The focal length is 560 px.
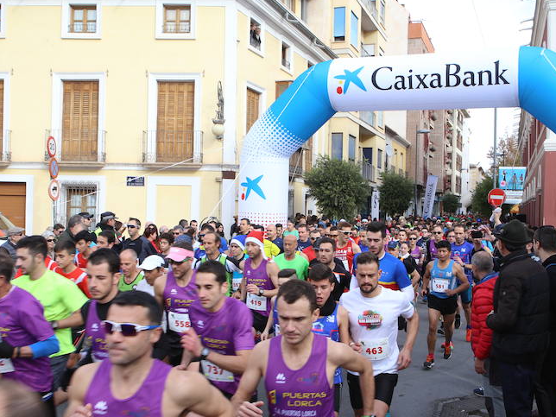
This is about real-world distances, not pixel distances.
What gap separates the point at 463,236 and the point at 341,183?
1217cm

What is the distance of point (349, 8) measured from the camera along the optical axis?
2880 cm

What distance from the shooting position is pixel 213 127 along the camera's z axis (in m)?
19.3

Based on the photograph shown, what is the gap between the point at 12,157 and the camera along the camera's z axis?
1988 centimetres

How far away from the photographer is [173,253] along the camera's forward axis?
4.97 meters

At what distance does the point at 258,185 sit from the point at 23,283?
929cm

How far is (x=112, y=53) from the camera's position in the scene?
19693mm

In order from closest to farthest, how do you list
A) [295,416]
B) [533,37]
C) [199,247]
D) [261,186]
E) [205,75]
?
1. [295,416]
2. [199,247]
3. [261,186]
4. [205,75]
5. [533,37]

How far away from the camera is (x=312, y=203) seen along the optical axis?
2646 centimetres

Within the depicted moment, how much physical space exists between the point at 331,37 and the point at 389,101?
17232 millimetres

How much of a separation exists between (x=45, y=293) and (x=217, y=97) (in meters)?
15.4

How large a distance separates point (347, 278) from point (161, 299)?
2.65 metres

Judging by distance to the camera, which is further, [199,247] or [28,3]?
[28,3]

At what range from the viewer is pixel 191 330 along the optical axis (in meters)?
3.38

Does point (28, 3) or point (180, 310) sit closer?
point (180, 310)

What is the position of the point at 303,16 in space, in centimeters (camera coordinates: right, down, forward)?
(128, -960, 2806)

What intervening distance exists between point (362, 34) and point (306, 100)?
23.7 m

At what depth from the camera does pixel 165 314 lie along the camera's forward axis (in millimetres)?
5133

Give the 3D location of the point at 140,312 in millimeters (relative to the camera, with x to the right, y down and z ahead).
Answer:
(-652, 491, 2661)

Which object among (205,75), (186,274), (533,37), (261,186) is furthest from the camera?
(533,37)

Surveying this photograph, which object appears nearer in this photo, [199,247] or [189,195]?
[199,247]

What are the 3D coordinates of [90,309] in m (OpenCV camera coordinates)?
(-1.50, 0.81, 4.50)

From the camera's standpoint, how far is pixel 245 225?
1144cm
